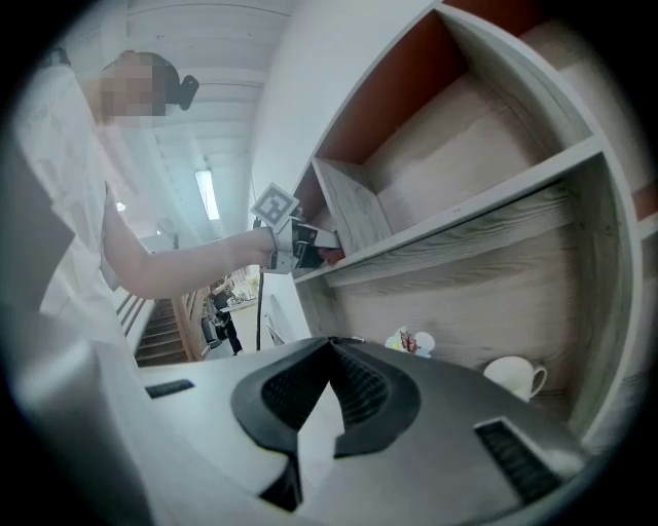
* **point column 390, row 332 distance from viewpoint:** 0.37 metres
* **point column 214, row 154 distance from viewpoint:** 1.49 metres
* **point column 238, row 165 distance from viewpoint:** 1.83 metres
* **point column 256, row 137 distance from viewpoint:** 1.24 metres
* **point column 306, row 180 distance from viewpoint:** 0.34 metres
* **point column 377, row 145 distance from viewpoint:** 0.28 metres
